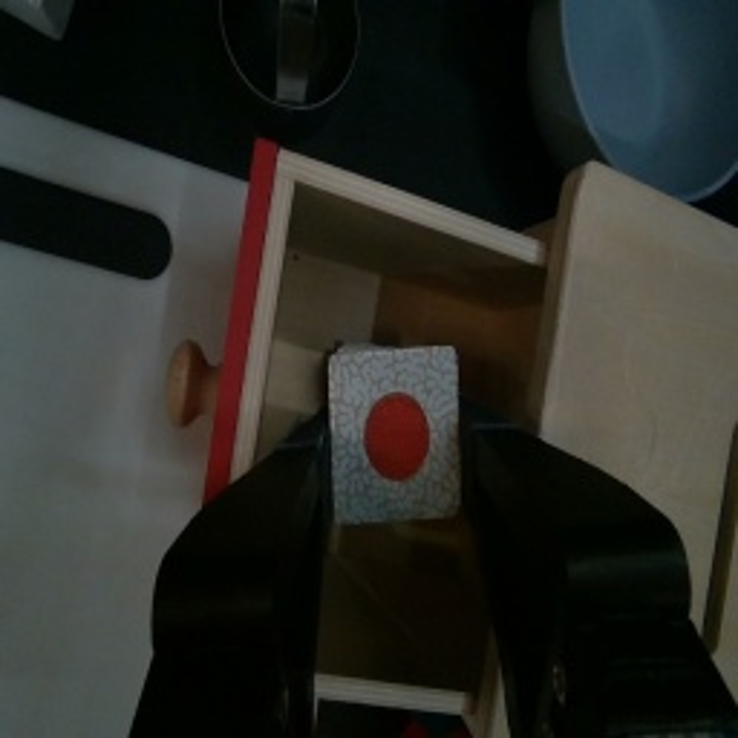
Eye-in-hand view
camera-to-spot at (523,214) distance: 0.263 m
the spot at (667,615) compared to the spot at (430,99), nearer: the spot at (667,615)
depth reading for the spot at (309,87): 0.224 m
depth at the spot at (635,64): 0.263 m
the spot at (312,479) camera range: 0.100 m
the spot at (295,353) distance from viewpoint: 0.222 m
